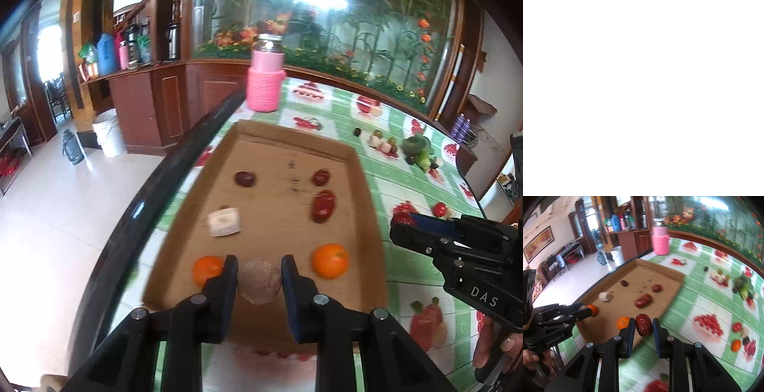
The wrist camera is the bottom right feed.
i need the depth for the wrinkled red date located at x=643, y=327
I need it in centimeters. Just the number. 11.1
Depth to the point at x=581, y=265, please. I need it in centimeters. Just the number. 242.0
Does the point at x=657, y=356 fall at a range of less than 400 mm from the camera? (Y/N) Y
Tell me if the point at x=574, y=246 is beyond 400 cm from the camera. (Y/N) N
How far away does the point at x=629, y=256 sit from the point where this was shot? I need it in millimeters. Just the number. 1580
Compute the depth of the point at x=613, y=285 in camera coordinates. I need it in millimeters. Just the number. 304
